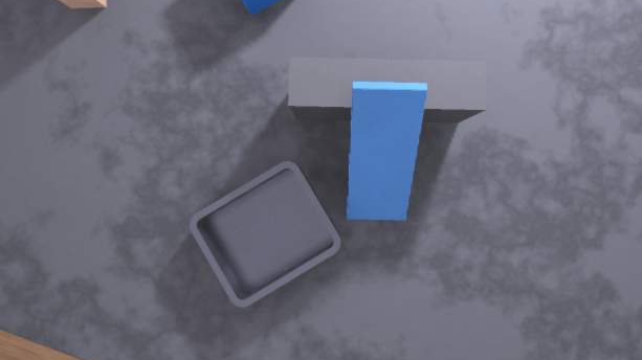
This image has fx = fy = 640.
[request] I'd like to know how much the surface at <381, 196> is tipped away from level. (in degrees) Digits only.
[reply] 52
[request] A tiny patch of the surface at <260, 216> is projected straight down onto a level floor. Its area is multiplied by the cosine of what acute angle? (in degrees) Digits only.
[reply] 0
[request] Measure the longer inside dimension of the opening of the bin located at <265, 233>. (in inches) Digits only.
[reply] 3.1
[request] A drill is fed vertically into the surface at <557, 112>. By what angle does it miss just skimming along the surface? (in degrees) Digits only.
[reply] 90
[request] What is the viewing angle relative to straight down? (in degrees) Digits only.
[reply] 1
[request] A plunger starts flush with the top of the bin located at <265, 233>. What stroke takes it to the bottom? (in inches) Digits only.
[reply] 1.2
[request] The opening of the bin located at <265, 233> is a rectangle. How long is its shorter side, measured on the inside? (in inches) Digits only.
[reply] 2.6
